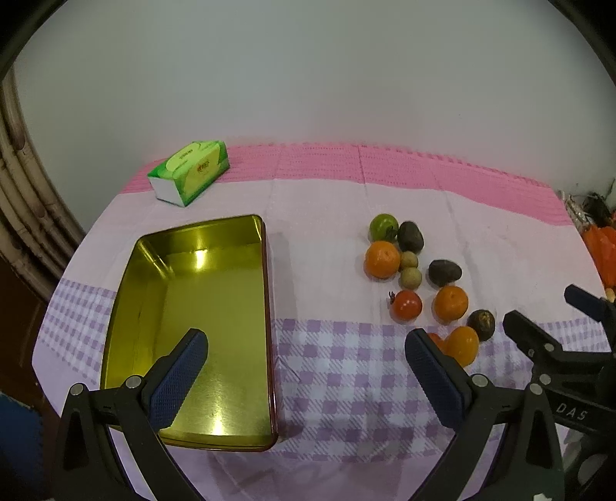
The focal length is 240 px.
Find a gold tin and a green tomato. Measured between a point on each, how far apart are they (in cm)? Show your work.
Gold tin: pixel (202, 275), depth ~ 27.2 cm
Green tomato: pixel (384, 227), depth ~ 27.2 cm
Offset in the image plane ~ 22.8 cm
Depth offset = 27.2 - 27.2 = 0.0 cm
Total distance = sqrt(offset in the image plane**2 + depth offset**2) = sqrt(22.8**2 + 0.0**2) = 22.8 cm
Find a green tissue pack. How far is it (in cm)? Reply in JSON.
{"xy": [189, 171], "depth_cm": 34.0}
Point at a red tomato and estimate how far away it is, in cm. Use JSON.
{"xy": [407, 306], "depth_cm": 21.5}
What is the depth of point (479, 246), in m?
0.285
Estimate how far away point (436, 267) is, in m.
0.244
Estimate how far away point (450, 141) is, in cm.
41.2
